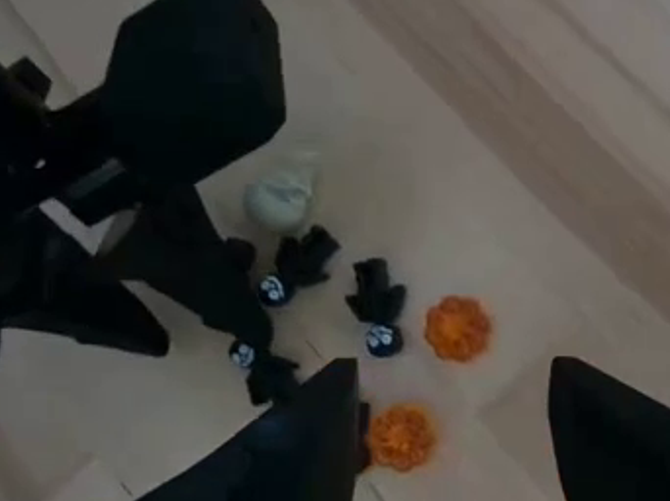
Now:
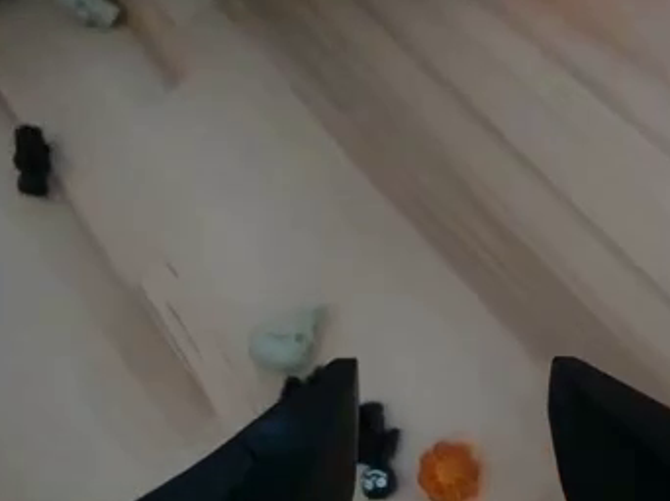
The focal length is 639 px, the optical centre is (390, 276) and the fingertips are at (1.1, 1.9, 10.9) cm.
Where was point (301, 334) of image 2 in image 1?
[299, 188]
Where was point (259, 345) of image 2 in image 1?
[255, 198]
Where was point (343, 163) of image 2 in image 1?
[339, 0]
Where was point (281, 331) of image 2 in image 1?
[278, 184]
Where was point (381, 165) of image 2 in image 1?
[380, 0]
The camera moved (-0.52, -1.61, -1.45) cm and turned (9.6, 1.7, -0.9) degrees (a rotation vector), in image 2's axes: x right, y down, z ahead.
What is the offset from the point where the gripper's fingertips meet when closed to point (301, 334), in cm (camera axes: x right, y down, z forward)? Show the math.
In image 1: (299, 188)
Lens distortion: small
With the camera's turn undone = (299, 188) rotated by (-9.6, -1.7, 0.9) degrees = (281, 294)
Disparity in y = 294 − 334 = -40 px
Pixels from centre = 294 − 276 = 18 px
Depth = (focal length × move down − pixels from centre × move ahead) ÷ disparity = (639 × (-1.61) − 18 × (-1.45)) ÷ (-40) = (-1028.79 − (-26.1)) ÷ (-40) = -1002.69 ÷ (-40) = 25.1 cm
Right of the camera = (x − centre x) × depth ÷ focal length = (301 − 390) × 25.1 ÷ 639 = -3.5 cm
Down from the camera = (y − centre y) × depth ÷ focal length = (334 − 276) × 25.1 ÷ 639 = 2.3 cm
Offset = (right, down, depth) − fingertips = (-3.5, 2.3, 25.1) − (1.1, 1.9, 10.9) = (-4.6, 0.4, 14.2) cm
If I closed now, would that point be between the fingertips? no
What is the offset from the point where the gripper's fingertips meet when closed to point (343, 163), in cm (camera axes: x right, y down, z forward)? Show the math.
In image 1: (339, 0)
Lens distortion: small
With the camera's turn undone = (339, 0) rotated by (-9.6, -1.7, 0.9) degrees = (326, 118)
Disparity in y = 118 − 163 = -45 px
Pixels from centre = 118 − 276 = -158 px
Depth = (focal length × move down − pixels from centre × move ahead) ÷ disparity = (639 × (-1.61) − (-158) × (-1.45)) ÷ (-45) = (-1028.79 − 229.1) ÷ (-45) = -1257.89 ÷ (-45) = 28.0 cm
Right of the camera = (x − centre x) × depth ÷ focal length = (343 − 390) × 28.0 ÷ 639 = -2.1 cm
Down from the camera = (y − centre y) × depth ÷ focal length = (163 − 276) × 28.0 ÷ 639 = -5.0 cm
Offset = (right, down, depth) − fingertips = (-2.1, -5.0, 28.0) − (1.1, 1.9, 10.9) = (-3.2, -6.9, 17.1) cm
If I closed now, would that point be between the fingertips? no
